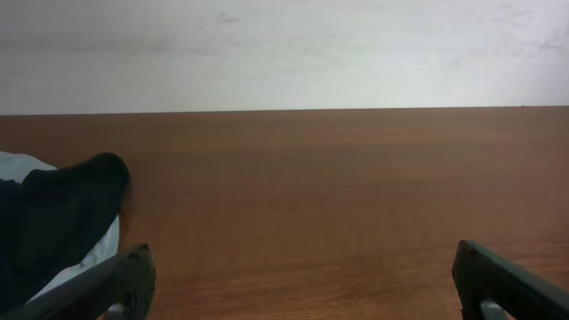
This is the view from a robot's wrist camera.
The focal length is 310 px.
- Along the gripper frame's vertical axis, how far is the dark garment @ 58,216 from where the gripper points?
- down by 118 millimetres
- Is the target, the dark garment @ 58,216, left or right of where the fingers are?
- left
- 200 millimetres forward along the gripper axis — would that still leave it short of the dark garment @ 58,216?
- no
